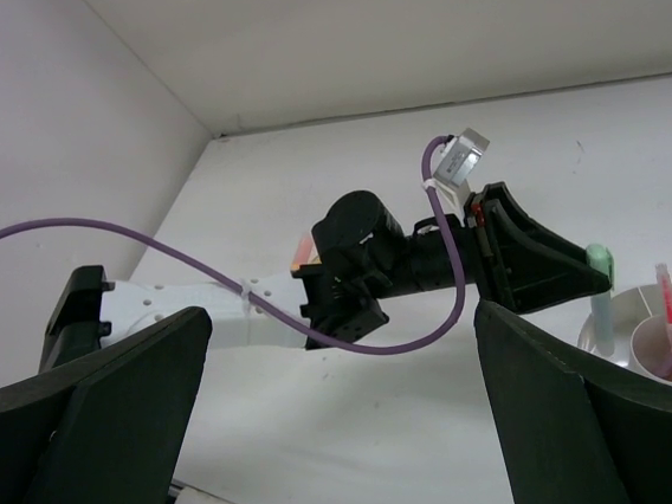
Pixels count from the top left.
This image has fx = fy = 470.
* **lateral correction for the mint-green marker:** 20.9 centimetres to the right.
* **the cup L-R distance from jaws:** 25.8 centimetres to the right.
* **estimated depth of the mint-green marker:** 39.3 centimetres.
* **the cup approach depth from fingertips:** 11.1 centimetres.
